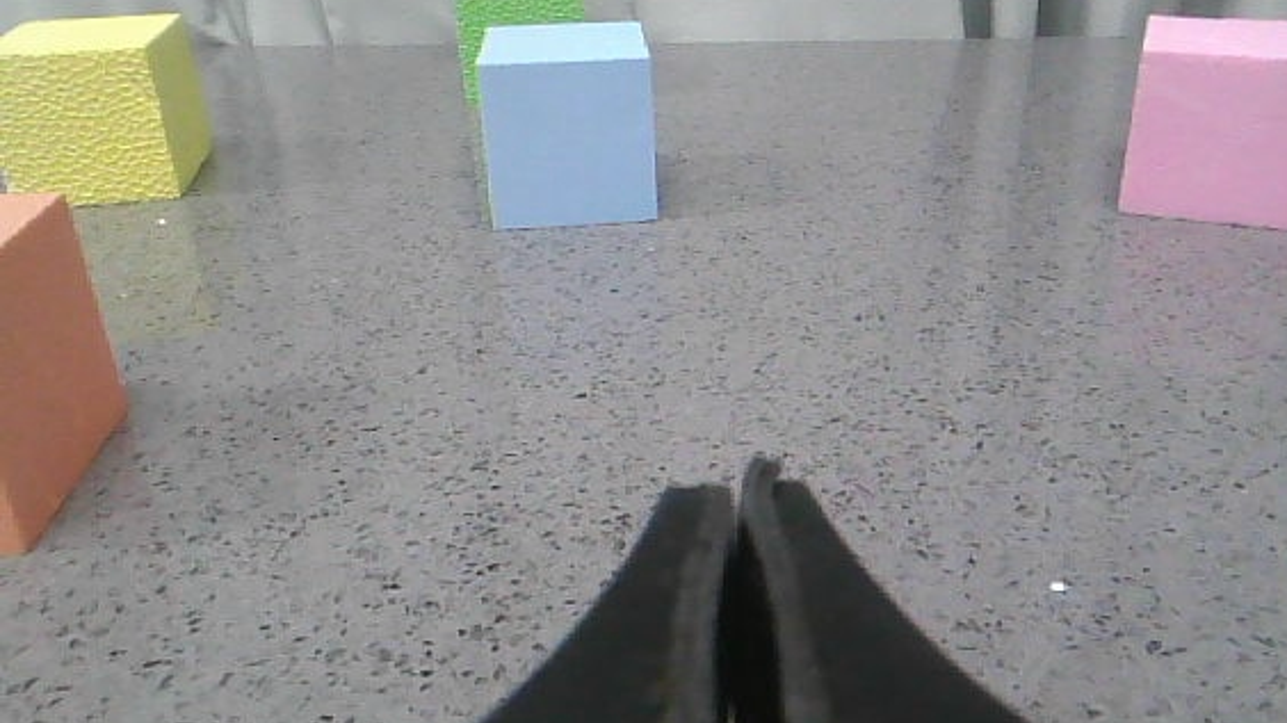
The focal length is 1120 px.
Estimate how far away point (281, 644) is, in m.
0.22
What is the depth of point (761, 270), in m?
0.37
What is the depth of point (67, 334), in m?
0.27
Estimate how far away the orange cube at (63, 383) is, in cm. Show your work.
Actual span ≈ 7.1 cm
Edge pixels: (63, 201), (63, 502)
Span in pixels = 502 - 201 = 301 px
Depth = focal length · actual span / span in pixels = 1120 · 7.1 / 301 = 26.4 cm
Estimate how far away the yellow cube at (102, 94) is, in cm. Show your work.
Actual span ≈ 7.4 cm
Edge pixels: (99, 19), (108, 202)
Span in pixels = √((108 - 99)² + (202 - 19)²) = 183 px
Depth = focal length · actual span / span in pixels = 1120 · 7.4 / 183 = 45.3 cm
